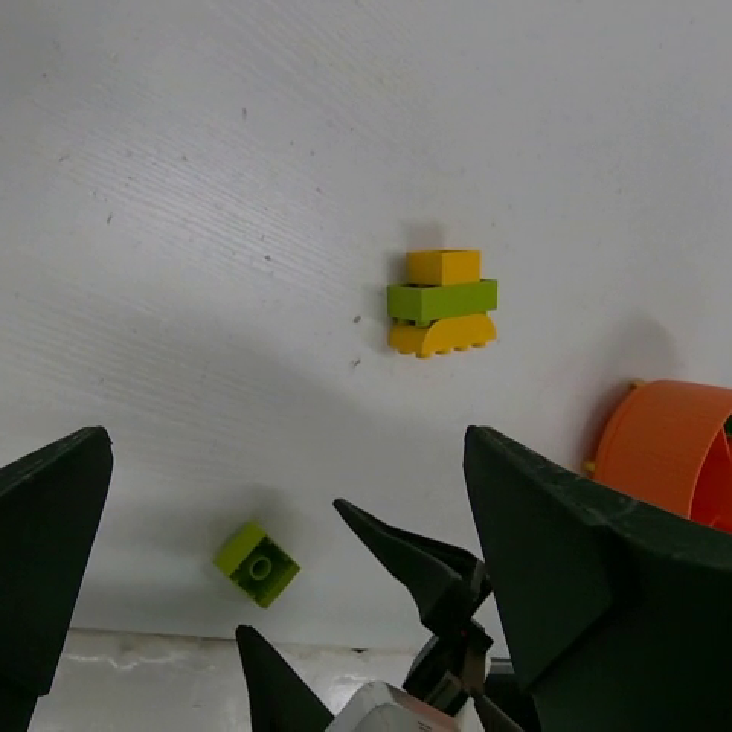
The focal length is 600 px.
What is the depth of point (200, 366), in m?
0.312
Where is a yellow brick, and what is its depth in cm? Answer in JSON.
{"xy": [439, 266], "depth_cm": 34.9}
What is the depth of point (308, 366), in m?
0.348
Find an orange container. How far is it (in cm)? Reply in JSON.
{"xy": [670, 453], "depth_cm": 45.1}
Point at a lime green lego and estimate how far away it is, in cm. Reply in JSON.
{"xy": [249, 560], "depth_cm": 33.0}
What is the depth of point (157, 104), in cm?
27.6
